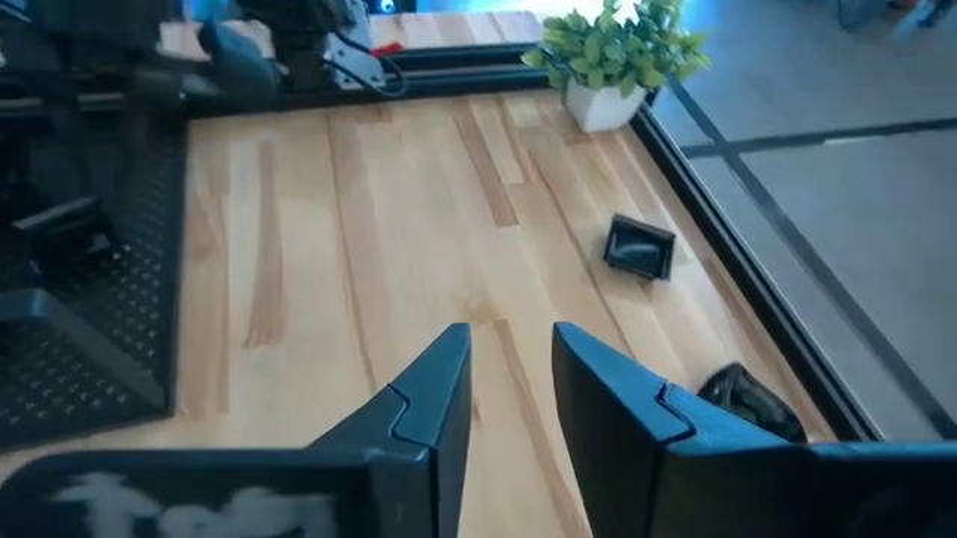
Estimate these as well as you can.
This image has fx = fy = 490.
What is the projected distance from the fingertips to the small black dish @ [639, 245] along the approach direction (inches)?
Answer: 13.6 inches
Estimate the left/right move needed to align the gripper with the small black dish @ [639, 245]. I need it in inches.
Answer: 5.7 inches to the right
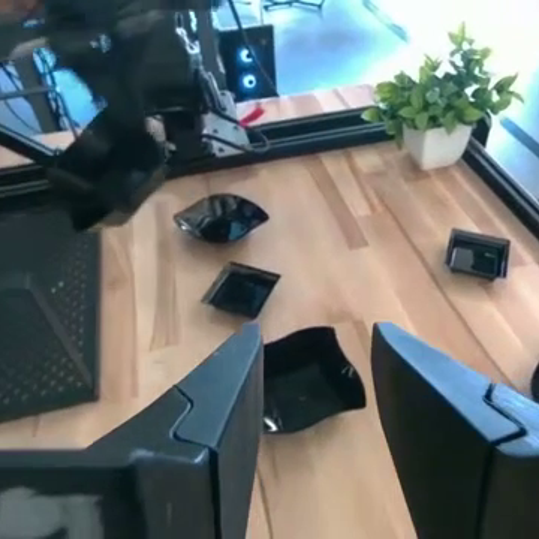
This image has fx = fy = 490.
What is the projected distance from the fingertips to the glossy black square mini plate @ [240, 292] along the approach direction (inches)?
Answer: 14.3 inches
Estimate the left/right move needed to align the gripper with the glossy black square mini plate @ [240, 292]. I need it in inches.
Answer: 2.1 inches to the left
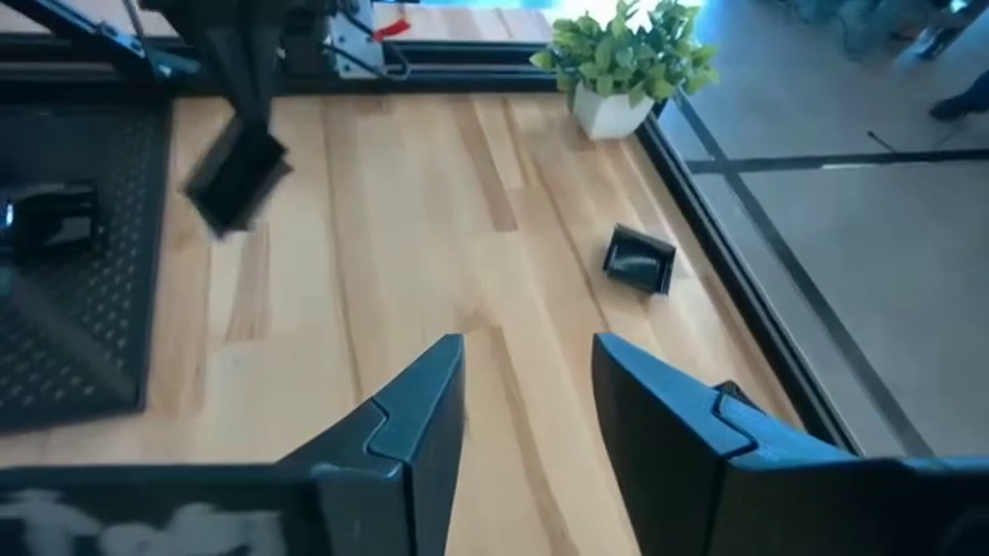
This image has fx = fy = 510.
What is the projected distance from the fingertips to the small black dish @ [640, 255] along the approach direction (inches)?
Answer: 13.9 inches
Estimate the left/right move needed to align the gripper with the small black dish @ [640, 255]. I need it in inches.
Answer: 5.0 inches to the right
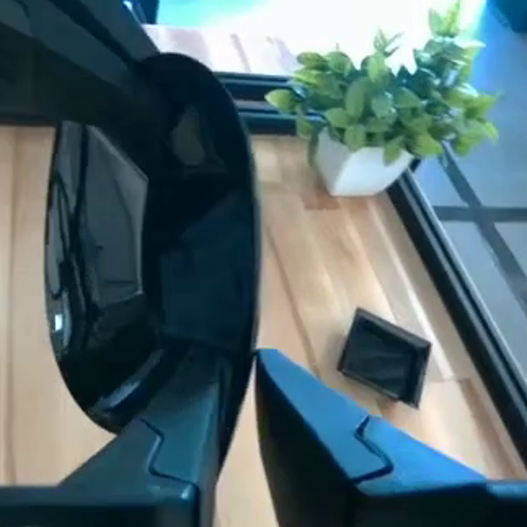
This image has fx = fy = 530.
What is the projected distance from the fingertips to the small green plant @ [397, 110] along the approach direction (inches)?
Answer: 12.9 inches
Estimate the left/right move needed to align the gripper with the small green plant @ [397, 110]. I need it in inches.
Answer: 5.6 inches to the right
